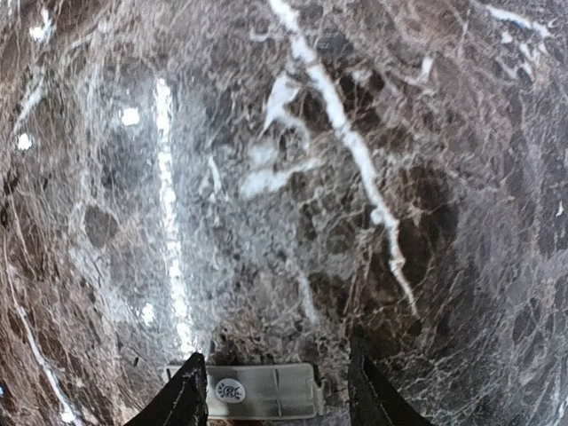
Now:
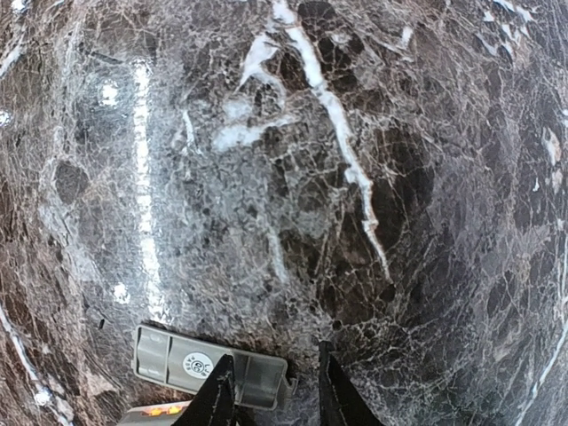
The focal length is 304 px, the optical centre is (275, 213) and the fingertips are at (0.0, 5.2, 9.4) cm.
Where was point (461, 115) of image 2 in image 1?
[485, 146]
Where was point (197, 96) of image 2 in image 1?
[221, 141]
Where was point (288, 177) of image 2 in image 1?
[316, 221]
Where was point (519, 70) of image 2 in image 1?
[539, 91]
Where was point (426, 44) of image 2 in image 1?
[447, 74]
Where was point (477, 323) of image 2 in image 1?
[502, 351]
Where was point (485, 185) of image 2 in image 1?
[509, 216]
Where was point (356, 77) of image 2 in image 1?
[379, 115]
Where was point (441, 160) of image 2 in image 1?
[465, 194]
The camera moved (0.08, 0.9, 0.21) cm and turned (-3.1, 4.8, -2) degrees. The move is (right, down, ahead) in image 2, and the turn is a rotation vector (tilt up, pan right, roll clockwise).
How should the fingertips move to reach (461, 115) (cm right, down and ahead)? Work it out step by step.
Same point in image 1: (485, 146)
Lens distortion: too large to triangulate
Estimated depth ~ 9.3 cm
Right of the camera ~ 6.8 cm
Down from the camera ~ -3.6 cm
From the fingertips = (right, down, depth) - fingertips = (6.8, -3.6, 9.3) - (0.0, 5.2, 9.4) = (6.8, -8.8, -0.1) cm
Between the fingers? no
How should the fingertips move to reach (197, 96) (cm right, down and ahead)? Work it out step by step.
Same point in image 1: (221, 141)
Lens distortion: too large to triangulate
Estimated depth ~ 9.4 cm
Right of the camera ~ -2.6 cm
Down from the camera ~ -3.9 cm
From the fingertips = (right, down, depth) - fingertips = (-2.6, -3.9, 9.4) - (0.0, 5.2, 9.4) = (-2.6, -9.1, 0.0) cm
Between the fingers? no
